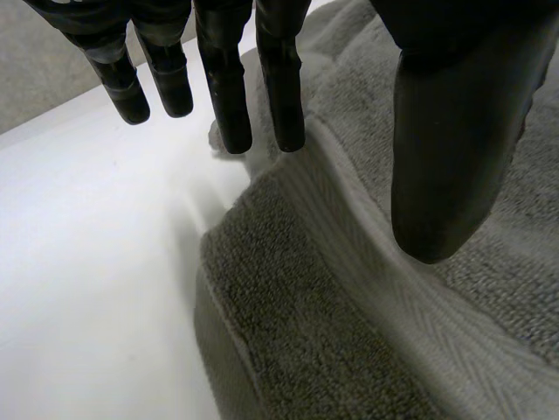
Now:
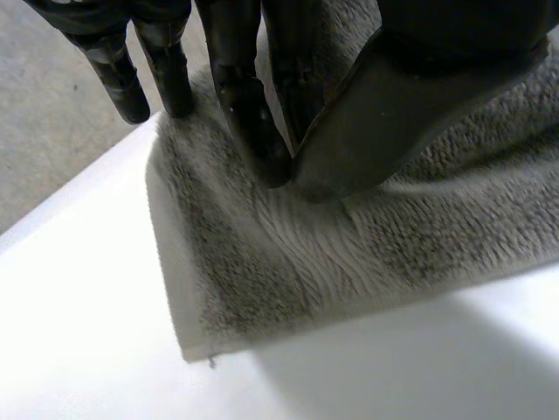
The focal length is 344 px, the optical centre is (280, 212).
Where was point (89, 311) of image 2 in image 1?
[71, 201]
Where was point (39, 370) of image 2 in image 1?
[28, 235]
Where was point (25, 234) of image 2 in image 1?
[16, 141]
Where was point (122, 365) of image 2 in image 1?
[92, 234]
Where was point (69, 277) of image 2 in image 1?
[56, 178]
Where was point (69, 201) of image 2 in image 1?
[61, 121]
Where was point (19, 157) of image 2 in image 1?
[18, 71]
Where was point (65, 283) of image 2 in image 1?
[52, 181]
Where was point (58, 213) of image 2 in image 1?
[49, 129]
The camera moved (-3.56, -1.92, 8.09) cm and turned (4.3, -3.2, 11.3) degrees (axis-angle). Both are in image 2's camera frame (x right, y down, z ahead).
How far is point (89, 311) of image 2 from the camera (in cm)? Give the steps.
Match in image 1: (71, 201)
Lens distortion: small
Without the rotation = (71, 201) rotated by (-4.3, 3.2, -11.3) degrees = (100, 265)
Disparity in y = 265 - 311 = -46 px
Pixels from centre = 265 - 212 = 53 px
Depth = (focal length · move down - pixels from centre · move ahead) / disparity = (344 · (-1.92) - 53 · 8.09) / (-46) = (-660.48 - 428.77) / (-46) = -1089.25 / (-46) = 23.7 cm
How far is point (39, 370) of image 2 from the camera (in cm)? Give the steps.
Match in image 1: (28, 235)
Lens distortion: small
Without the rotation = (28, 235) rotated by (-4.3, 3.2, -11.3) degrees = (65, 306)
Disparity in y = 306 - 370 = -64 px
Pixels from centre = 306 - 212 = 94 px
Depth = (focal length · move down - pixels from centre · move ahead) / disparity = (344 · (-1.92) - 94 · 8.09) / (-64) = (-660.48 - 760.46) / (-64) = -1420.94 / (-64) = 22.2 cm
